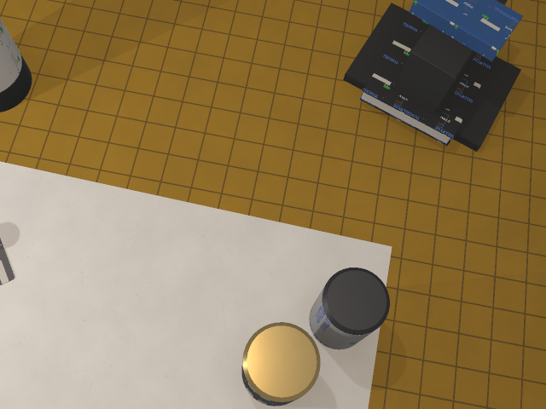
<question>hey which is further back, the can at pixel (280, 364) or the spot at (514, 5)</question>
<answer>spot at (514, 5)</answer>
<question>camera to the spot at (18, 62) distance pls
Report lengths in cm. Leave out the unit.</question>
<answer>74.4</answer>
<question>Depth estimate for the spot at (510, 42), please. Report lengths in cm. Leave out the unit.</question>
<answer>85.6</answer>
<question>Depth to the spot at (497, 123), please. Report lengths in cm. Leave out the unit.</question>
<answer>81.0</answer>
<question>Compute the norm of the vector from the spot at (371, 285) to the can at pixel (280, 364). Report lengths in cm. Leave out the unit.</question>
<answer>11.5</answer>
